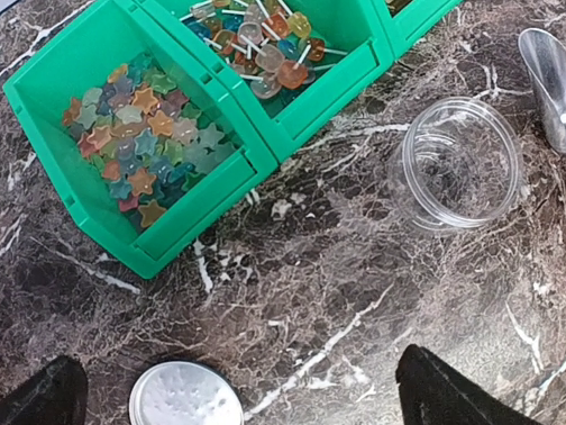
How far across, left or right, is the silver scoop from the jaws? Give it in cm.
Right: 27.2 cm
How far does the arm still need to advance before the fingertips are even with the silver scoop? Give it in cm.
About 17.9 cm
